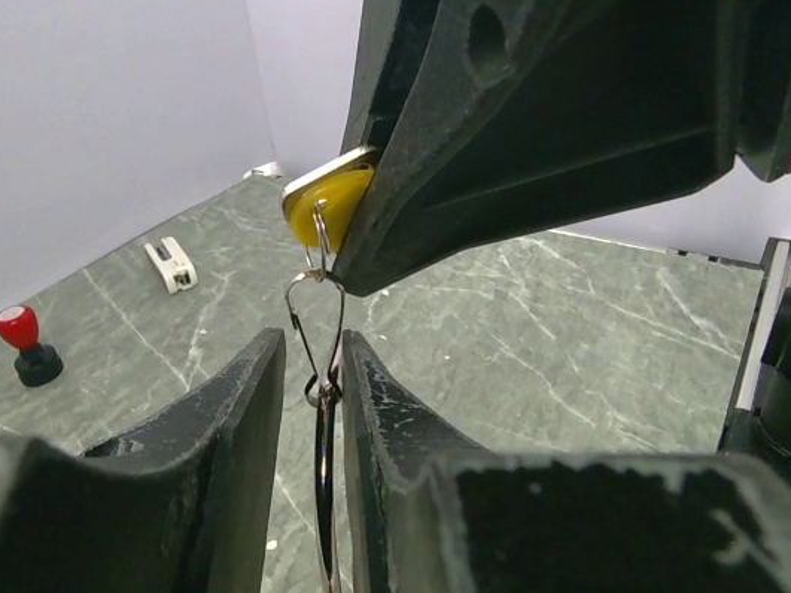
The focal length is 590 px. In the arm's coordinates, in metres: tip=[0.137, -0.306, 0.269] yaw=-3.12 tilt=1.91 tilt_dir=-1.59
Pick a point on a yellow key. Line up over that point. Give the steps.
Yellow key: at (338, 192)
Going straight down, the gripper lands at: (340, 348)
Gap right in the picture ≈ 0.006 m
Gap up in the picture ≈ -0.012 m (measured parallel to the ground, though from here the point appears above the landing spot)
Picture right, in the arm's axes = (cos(yaw), sin(yaw)) = (cos(-3.12), sin(-3.12)) = (-1.000, -0.022)
Picture up, in the arm's axes = (-sin(yaw), cos(yaw)) = (0.022, -1.000)
Move = gap right × picture right + gap up × picture up = 0.006 × (-1.000, -0.022) + (-0.012) × (0.022, -1.000) = (-0.006, 0.012) m
New position = tip + move = (0.137, -0.306) + (-0.006, 0.012) = (0.131, -0.294) m
Length of the move = √((-0.006)² + 0.012²) = 0.013 m
Already lined up (within 0.02 m)? 0.013 < 0.02, so yes
